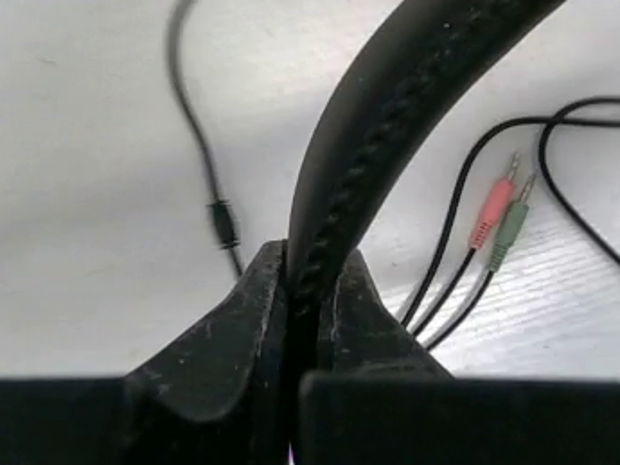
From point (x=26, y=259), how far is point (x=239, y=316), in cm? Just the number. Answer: 23.7
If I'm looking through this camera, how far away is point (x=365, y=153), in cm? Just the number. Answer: 10.0
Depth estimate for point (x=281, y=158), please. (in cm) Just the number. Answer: 31.2
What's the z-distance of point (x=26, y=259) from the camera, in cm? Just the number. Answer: 31.2
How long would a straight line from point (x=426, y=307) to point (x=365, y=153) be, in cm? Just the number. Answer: 23.6
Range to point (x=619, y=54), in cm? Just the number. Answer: 31.3
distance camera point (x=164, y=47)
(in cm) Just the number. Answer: 30.1
